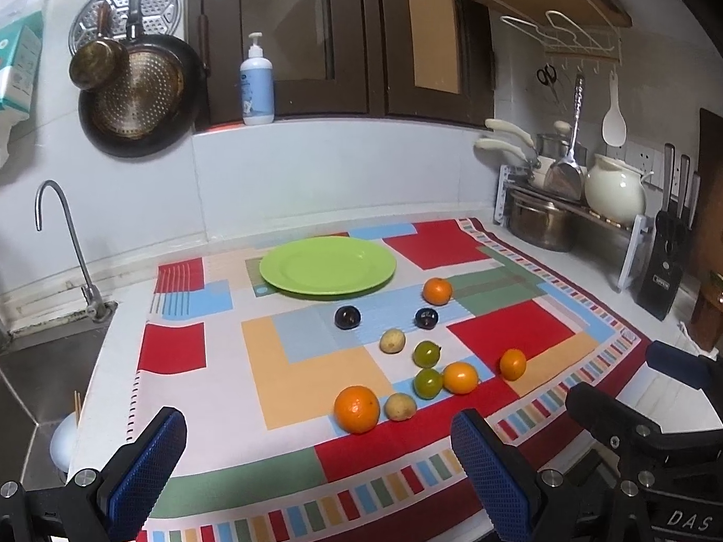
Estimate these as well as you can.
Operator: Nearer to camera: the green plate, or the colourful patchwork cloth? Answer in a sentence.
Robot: Pretty sure it's the colourful patchwork cloth.
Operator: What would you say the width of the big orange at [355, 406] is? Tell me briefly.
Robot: The big orange at [355, 406]: about 38 mm.
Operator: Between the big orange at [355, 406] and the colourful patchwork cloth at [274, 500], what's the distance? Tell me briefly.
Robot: About 98 mm.
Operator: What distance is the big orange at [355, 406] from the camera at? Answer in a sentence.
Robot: That's 249 mm.
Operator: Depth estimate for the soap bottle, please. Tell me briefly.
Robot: About 430 mm.
